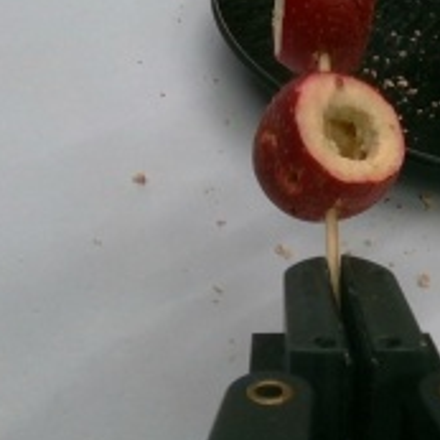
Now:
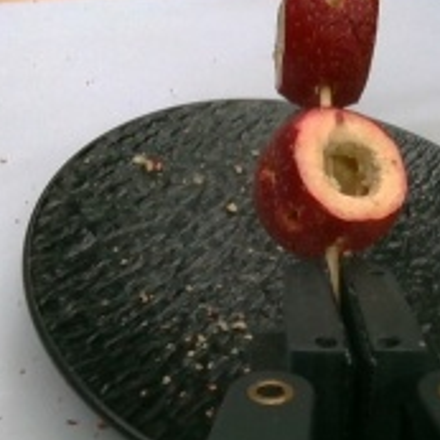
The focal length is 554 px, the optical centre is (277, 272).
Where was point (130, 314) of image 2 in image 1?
hidden
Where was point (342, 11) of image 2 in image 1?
moved
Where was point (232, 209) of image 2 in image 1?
hidden
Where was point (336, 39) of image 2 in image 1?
moved
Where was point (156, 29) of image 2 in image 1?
out of view
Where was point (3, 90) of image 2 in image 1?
out of view
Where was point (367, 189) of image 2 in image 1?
moved
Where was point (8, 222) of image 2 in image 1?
[171, 22]
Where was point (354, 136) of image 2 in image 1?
moved
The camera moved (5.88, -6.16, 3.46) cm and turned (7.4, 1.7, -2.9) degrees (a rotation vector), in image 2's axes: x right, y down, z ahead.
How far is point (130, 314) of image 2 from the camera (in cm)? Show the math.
Match in image 1: hidden, so can't triangulate
Estimated depth ~ 18.2 cm
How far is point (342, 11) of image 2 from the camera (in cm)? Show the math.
Match in image 1: it moved, so can't triangulate
Estimated depth ~ 10.7 cm
